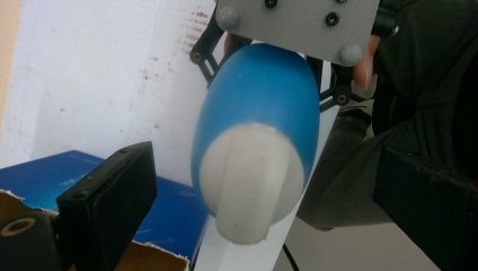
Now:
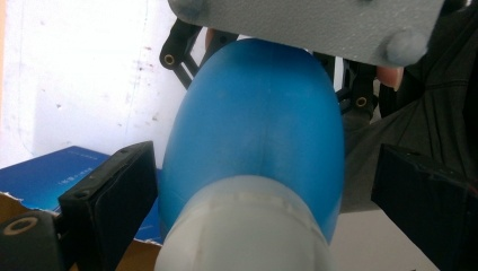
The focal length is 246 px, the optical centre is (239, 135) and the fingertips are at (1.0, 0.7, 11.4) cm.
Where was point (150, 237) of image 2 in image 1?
[150, 240]
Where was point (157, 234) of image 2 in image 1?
[156, 237]
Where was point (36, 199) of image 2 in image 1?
[37, 198]
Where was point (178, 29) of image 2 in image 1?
[208, 34]
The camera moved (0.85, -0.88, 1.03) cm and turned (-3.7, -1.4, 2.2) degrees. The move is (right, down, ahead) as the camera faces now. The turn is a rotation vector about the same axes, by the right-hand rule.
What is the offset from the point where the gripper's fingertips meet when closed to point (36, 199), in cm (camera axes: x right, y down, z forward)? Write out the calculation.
In image 1: (37, 198)
Lens distortion: small
With the camera's turn undone = (37, 198) rotated by (3.7, 1.4, -2.2) degrees = (52, 188)
Parallax in x = 52 - 36 = 16 px
Pixels from centre = 52 - 239 = -187 px
Depth = (focal length × move right - pixels from centre × move ahead) / parallax = (246 × 0.85 - (-187) × 1.03) / 16 = (209.1 - (-192.61)) / 16 = 401.71 / 16 = 25.1 cm
Right of the camera ≈ -21.0 cm
Down from the camera ≈ 6.5 cm
Offset = (right, down, depth) - fingertips = (-21.0, 6.5, 25.1) - (1.0, 0.7, 11.4) = (-22.0, 5.8, 13.7) cm
Would closing now pinch that exact spot? no
